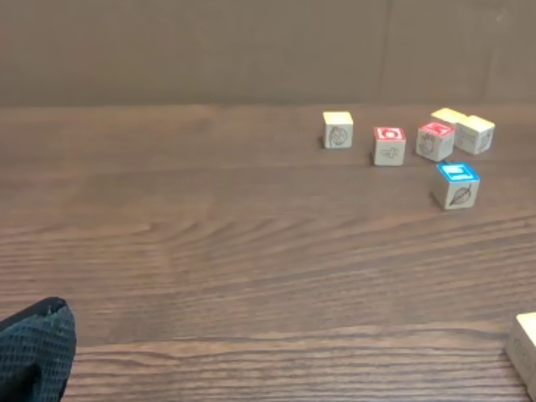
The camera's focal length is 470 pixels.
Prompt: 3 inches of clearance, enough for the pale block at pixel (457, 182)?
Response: Yes.

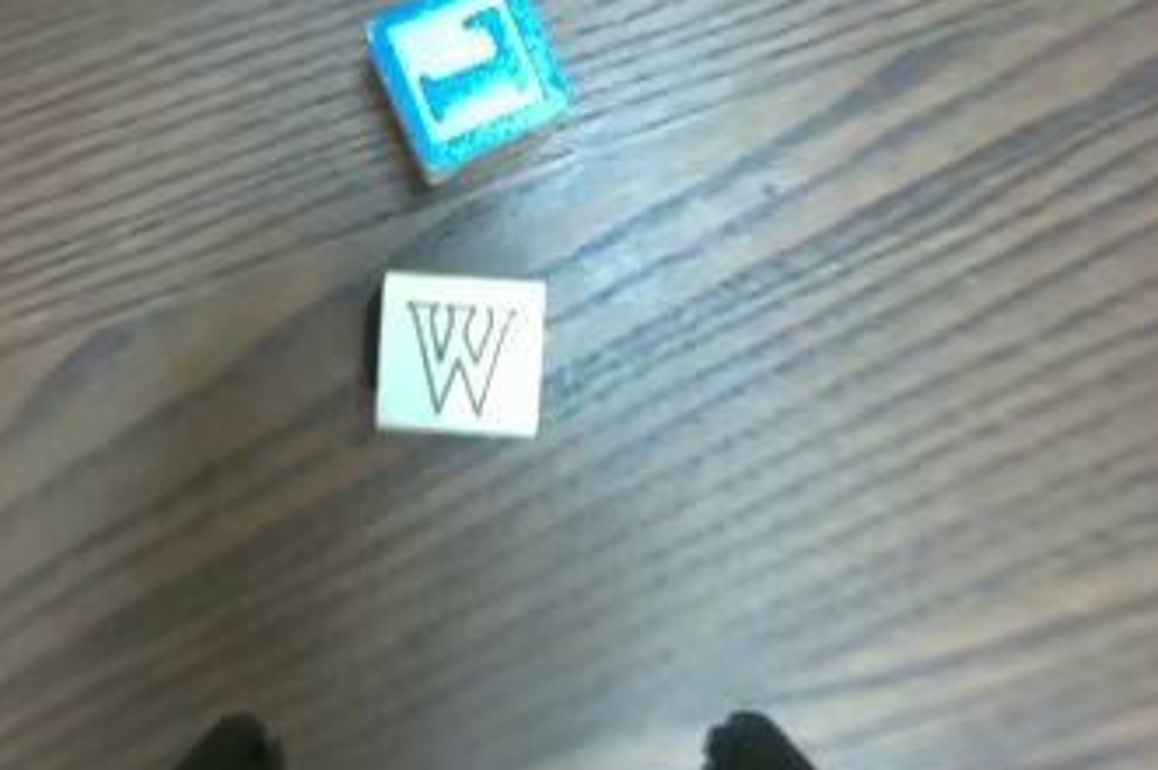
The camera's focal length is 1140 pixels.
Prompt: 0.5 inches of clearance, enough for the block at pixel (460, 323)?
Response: No.

